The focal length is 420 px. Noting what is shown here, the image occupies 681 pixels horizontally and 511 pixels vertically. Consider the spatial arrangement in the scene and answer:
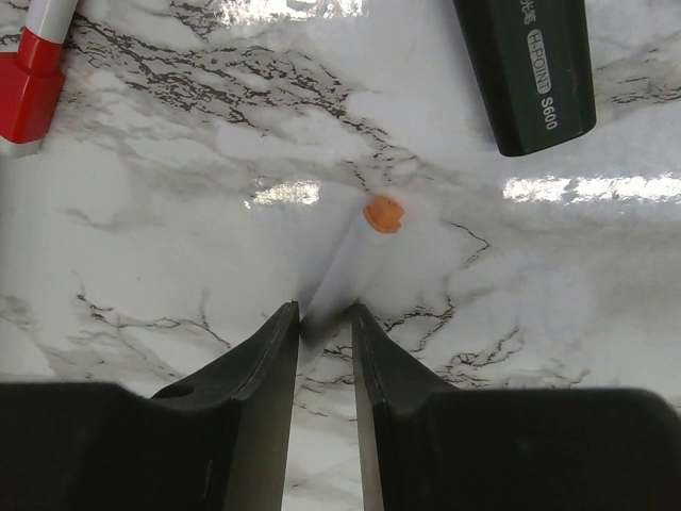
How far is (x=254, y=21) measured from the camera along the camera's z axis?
0.11 metres

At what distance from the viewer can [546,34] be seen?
0.302ft

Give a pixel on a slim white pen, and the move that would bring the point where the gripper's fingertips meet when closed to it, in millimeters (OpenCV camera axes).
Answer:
(346,267), offset (7, -16, -6)

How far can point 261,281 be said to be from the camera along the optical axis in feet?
0.50

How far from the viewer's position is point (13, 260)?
0.542ft

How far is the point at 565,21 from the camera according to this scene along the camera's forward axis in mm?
91

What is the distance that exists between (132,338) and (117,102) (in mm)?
97

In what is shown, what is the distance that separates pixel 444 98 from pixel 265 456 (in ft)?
0.33

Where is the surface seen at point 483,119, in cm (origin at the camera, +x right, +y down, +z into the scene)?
(3.9, -3.9, 11.5)

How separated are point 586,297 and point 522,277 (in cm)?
2.2

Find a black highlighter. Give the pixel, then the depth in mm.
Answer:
(527, 63), 95 mm

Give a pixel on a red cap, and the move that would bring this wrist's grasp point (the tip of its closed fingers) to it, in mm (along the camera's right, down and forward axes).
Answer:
(26, 99), offset (-86, -66, -29)

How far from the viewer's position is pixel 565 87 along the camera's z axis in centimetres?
9.7

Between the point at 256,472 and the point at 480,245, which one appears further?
the point at 480,245

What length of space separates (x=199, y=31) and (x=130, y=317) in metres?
0.11

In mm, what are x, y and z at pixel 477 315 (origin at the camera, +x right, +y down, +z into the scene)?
(47, 19, 145)

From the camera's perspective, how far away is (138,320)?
0.560 ft

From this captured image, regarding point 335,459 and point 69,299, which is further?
point 335,459

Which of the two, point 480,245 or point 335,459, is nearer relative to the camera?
point 480,245

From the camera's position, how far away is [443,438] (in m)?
0.03
